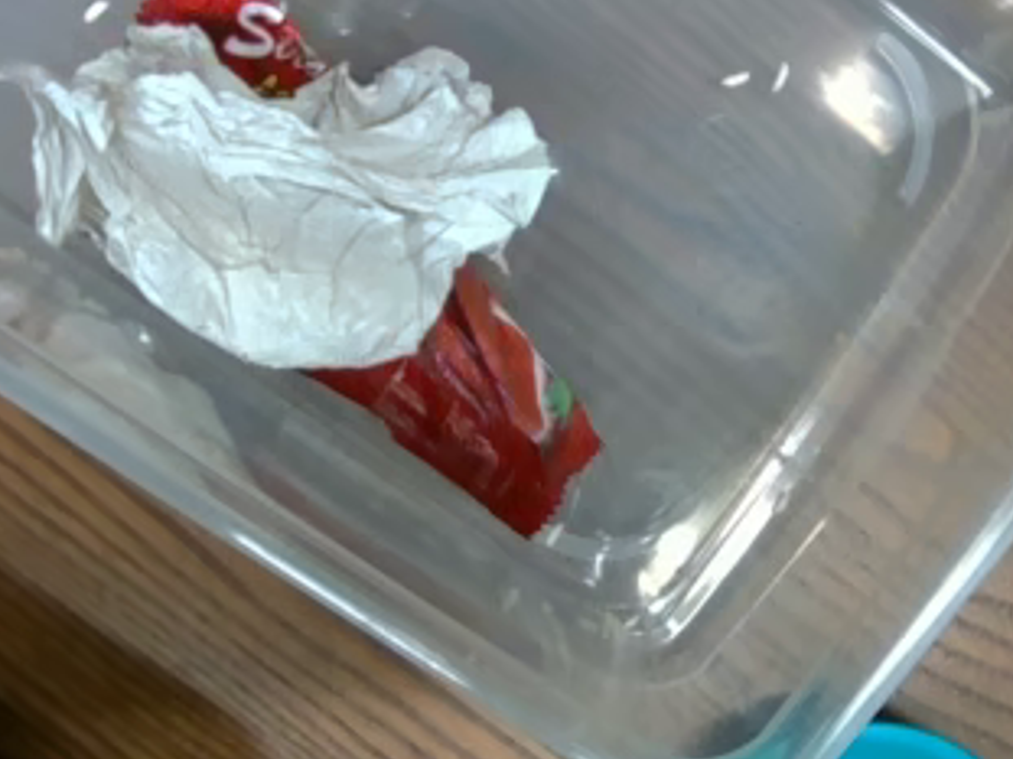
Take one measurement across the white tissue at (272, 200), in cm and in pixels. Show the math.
True span ~ 9.4 cm
Endpoints: (37, 179), (527, 224)
Apparent span = sqrt((527 - 37)**2 + (224 - 179)**2) = 492 px
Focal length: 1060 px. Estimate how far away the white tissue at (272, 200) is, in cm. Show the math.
Depth = focal length * true span / apparent span = 1060 * 9.4 / 492 = 20.3 cm
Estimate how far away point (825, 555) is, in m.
0.271
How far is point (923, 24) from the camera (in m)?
0.259
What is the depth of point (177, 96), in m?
0.190
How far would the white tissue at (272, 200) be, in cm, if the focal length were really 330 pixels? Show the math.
Depth = focal length * true span / apparent span = 330 * 9.4 / 492 = 6.3 cm
